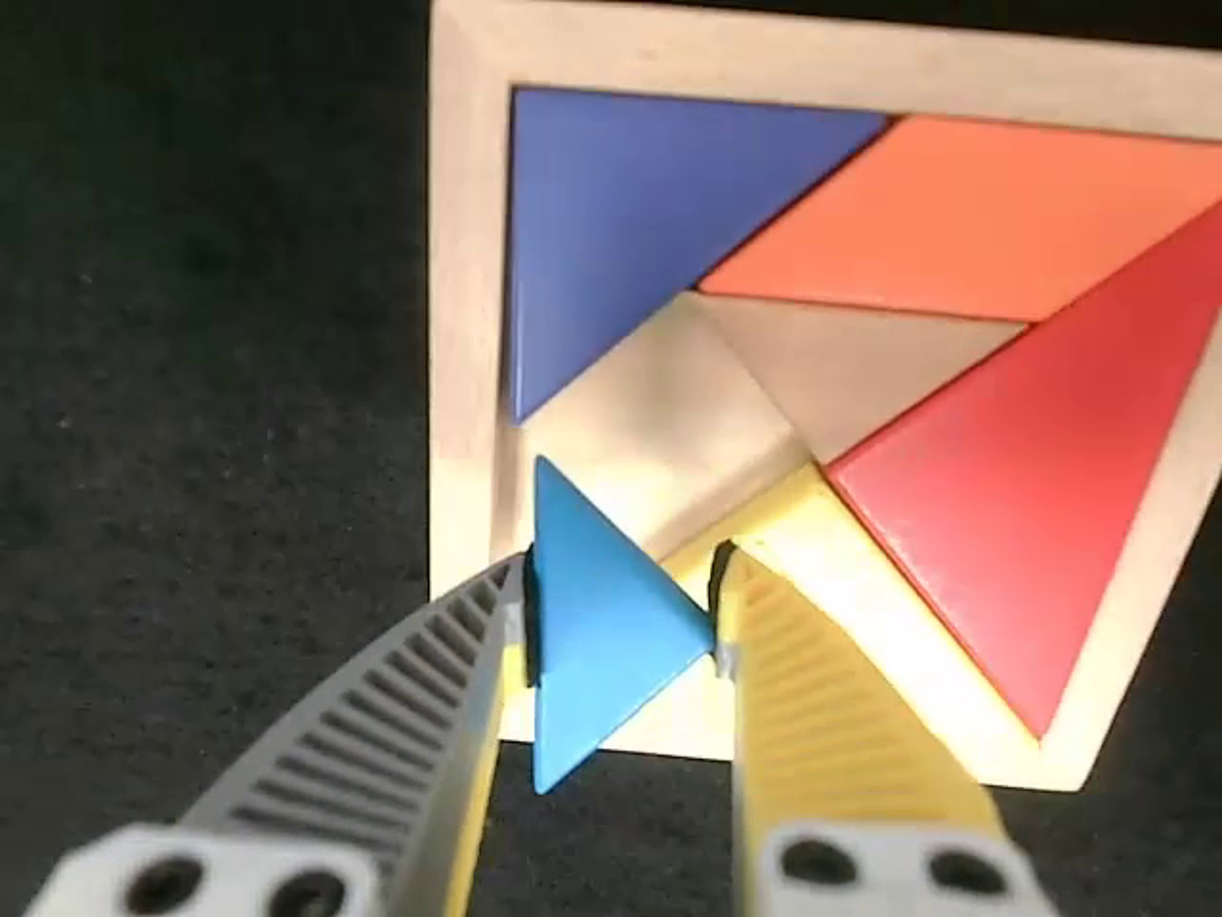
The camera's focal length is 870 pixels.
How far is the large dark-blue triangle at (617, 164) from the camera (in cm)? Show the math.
Real size ≈ 3.2 cm
Edges: (557, 88), (704, 273)
Apparent size = √((704 - 557)² + (273 - 88)²) = 236 px
Distance = focal length · real size / apparent size = 870 · 3.2 / 236 = 11.8 cm
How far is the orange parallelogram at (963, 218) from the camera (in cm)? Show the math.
Real size ≈ 2.6 cm
Edges: (954, 316), (972, 122)
Apparent size = √((972 - 954)² + (316 - 122)²) = 195 px
Distance = focal length · real size / apparent size = 870 · 2.6 / 195 = 11.6 cm
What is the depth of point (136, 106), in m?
0.126
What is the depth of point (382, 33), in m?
0.120
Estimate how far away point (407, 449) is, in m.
0.147
